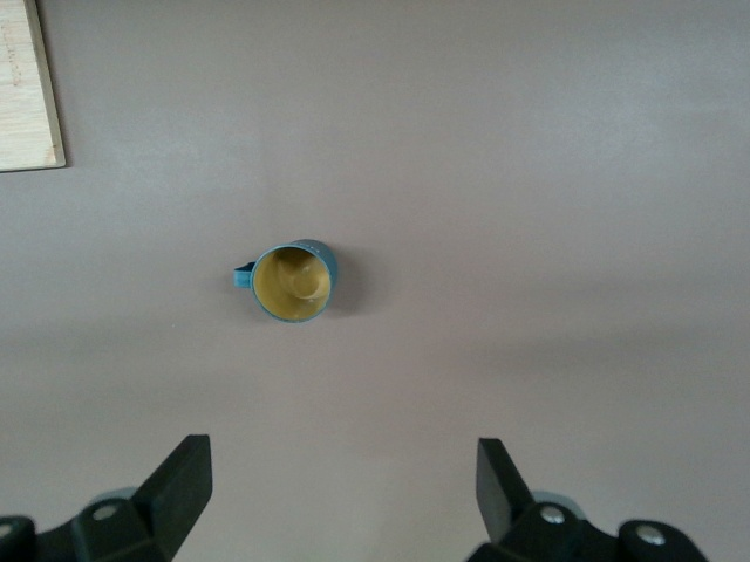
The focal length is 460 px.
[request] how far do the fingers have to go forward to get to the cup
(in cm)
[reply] 39.4 cm
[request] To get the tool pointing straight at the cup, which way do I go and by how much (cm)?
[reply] 8.8 cm to the left / 2.3 cm up
